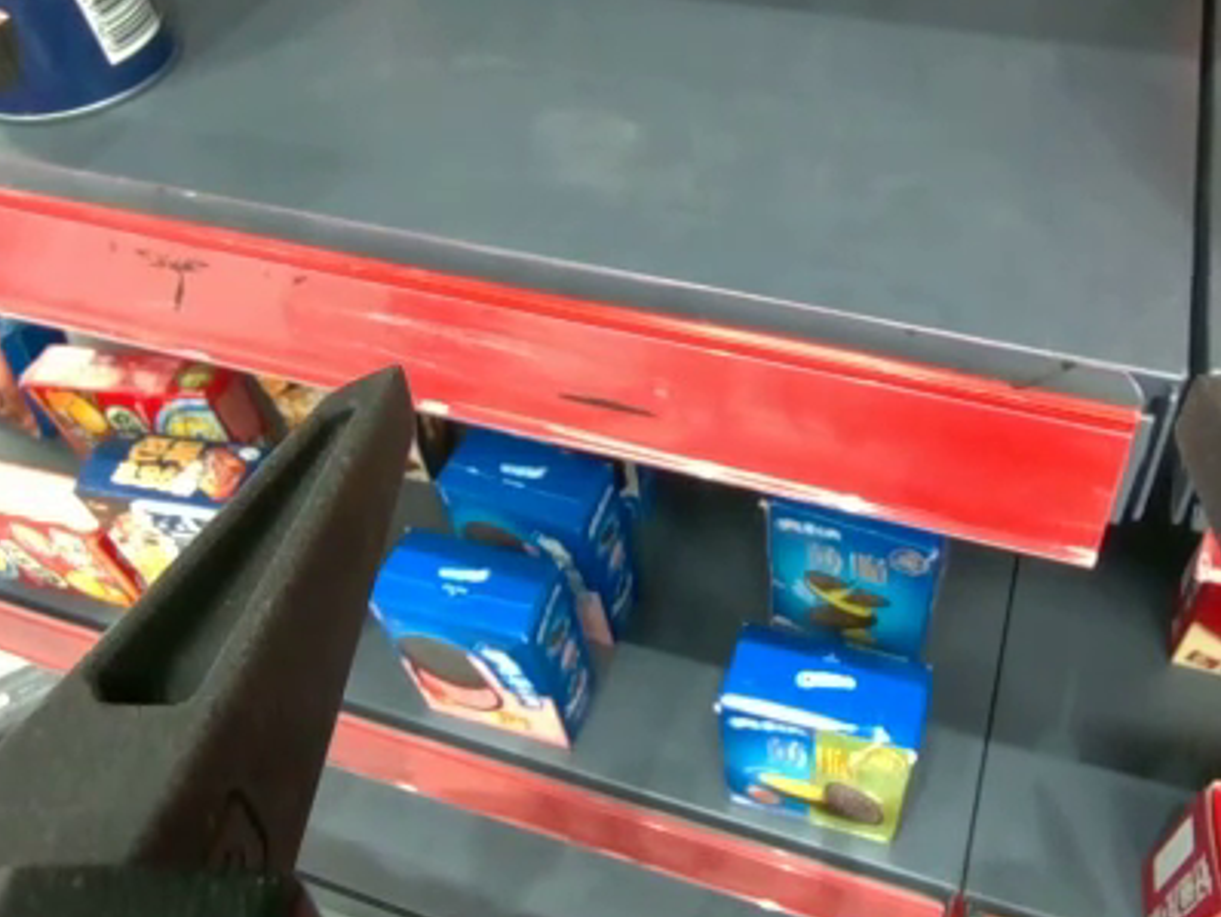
Query: Which vertical edge of the frame is not the closest one to the blue cookie pack, right or left?
Result: Left.
Query: After spinning the image a half circle, would the blue cookie pack lie left or right of centre?
Result: Left.
